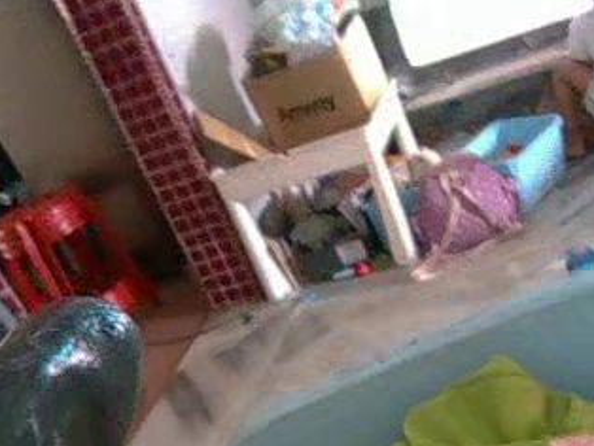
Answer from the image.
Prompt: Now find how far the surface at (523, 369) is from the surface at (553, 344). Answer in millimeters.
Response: Roughly 51 millimeters.

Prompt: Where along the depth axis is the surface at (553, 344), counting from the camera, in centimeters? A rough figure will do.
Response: Roughly 45 centimeters from the viewpoint.

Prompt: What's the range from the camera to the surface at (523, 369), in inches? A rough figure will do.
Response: It's roughly 16 inches from the lens.

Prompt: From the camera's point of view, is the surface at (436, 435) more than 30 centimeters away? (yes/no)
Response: yes

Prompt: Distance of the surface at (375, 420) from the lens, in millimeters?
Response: Around 458 millimeters.

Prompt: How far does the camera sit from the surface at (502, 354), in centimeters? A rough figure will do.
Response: The depth is 45 centimeters.

